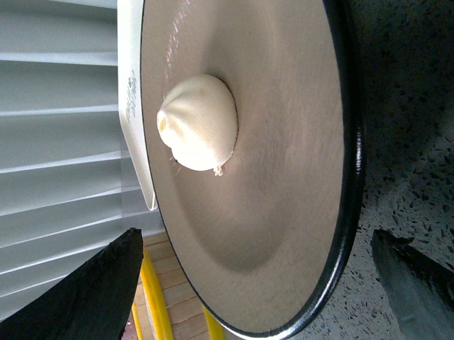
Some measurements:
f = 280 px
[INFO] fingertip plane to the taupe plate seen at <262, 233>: 1.6in
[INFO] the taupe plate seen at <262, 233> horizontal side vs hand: right
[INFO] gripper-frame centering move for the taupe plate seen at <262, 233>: right by 0.4in, down by 1.4in
